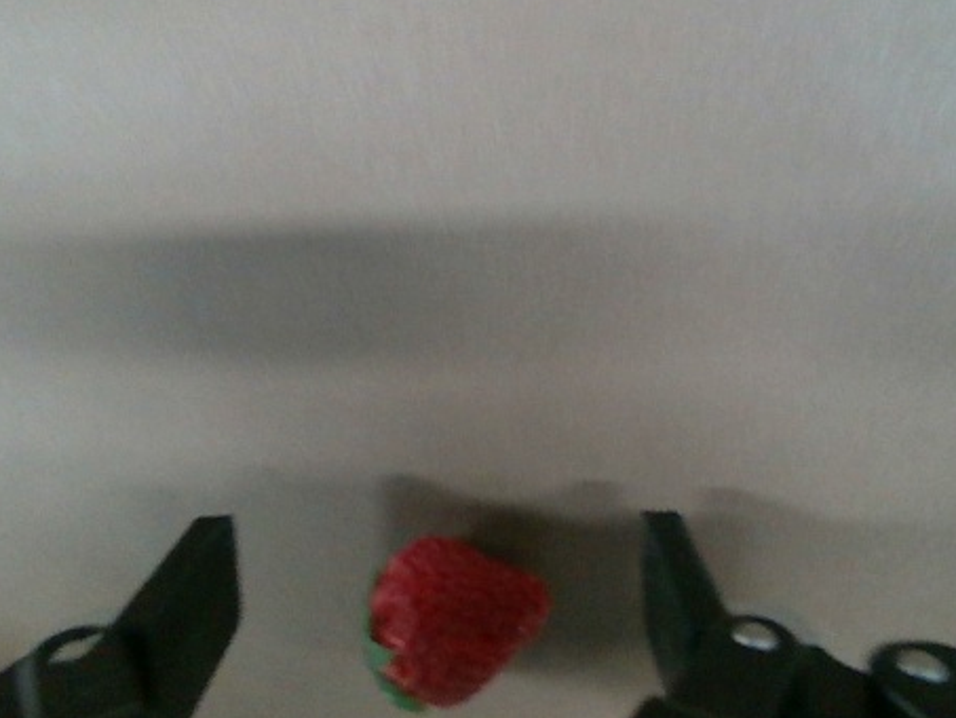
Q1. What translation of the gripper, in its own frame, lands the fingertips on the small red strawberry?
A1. 0.004 metres to the right, 0.010 metres down, 0.010 metres back

